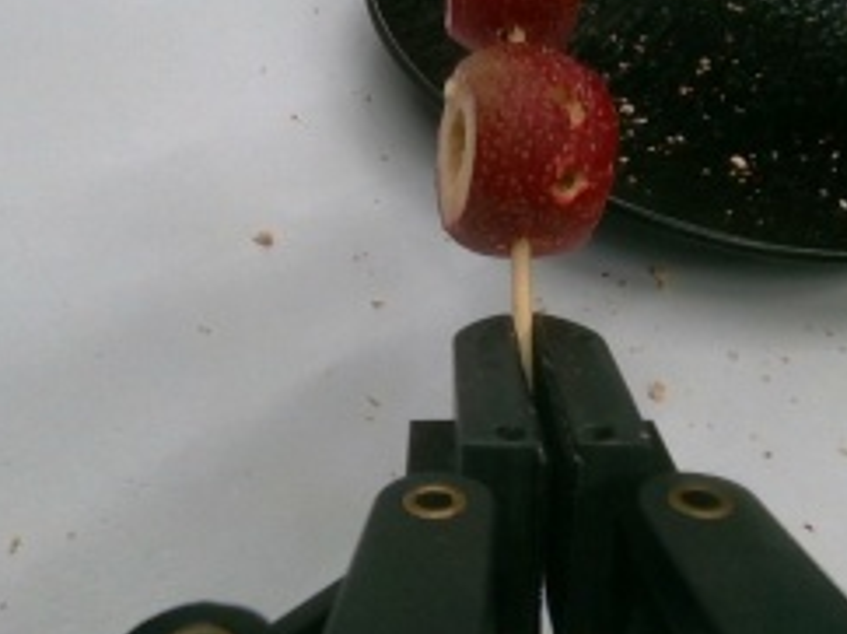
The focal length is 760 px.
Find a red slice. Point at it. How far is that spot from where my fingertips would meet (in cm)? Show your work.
Where the fingertips would meet: pixel (509, 387), depth ≈ 11.4 cm
Red slice: pixel (530, 127), depth ≈ 8.4 cm
Forward = object depth - fingertip depth = 8.4 - 11.4 = -3.0 cm
Right of the fingertips ≈ 0.0 cm
Down from the fingertips ≈ -3.0 cm
Straight-line distance = sqrt(forward^2 + right^2 + down^2) = sqrt((-3.0)^2 + 0.0^2 + (-3.0)^2) = 4.2 cm
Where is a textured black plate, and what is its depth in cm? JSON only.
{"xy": [834, 131], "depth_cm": 22.7}
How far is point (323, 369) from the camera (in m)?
0.16
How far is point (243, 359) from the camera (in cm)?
15.9
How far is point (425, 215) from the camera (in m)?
0.19
